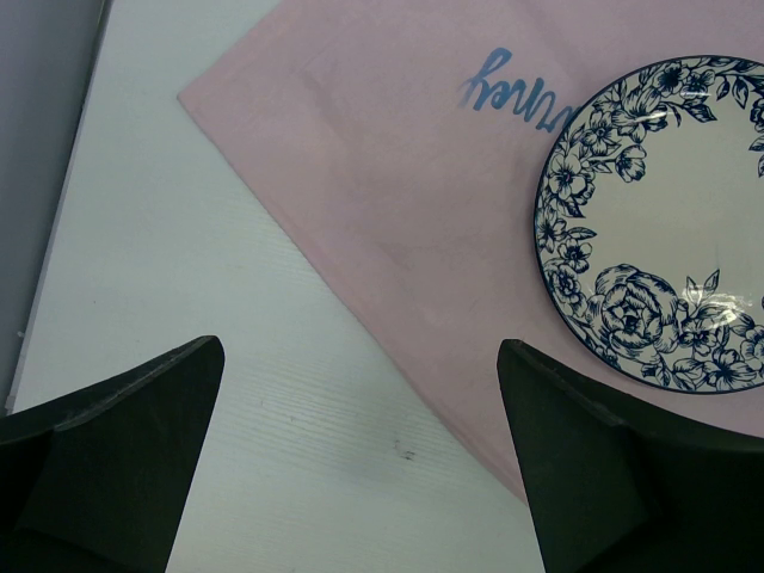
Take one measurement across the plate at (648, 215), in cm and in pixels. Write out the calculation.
Actual size ≈ 20.4 cm
Opposite edges: (648, 66), (648, 383)
Size in pixels = 383 - 66 = 317 px
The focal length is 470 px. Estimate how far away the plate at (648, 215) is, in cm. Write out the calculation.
Distance = focal length · actual size / size in pixels = 470 · 20.4 / 317 = 30.2 cm
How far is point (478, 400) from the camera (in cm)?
31.8
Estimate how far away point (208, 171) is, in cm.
33.0
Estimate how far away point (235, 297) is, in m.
0.328
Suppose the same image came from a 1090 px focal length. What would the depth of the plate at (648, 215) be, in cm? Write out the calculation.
Distance = focal length · actual size / size in pixels = 1090 · 20.4 / 317 = 70.1 cm
